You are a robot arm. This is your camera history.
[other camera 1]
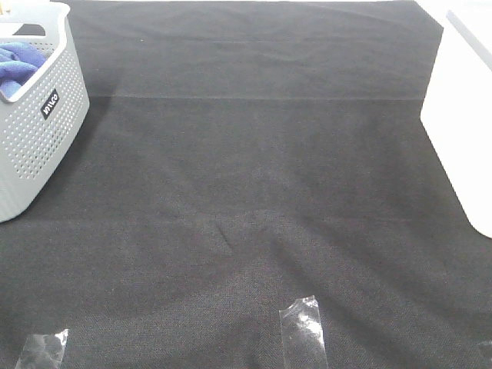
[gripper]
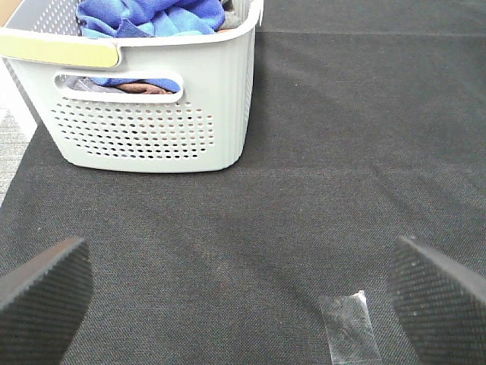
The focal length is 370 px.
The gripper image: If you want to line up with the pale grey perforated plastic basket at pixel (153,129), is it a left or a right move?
left
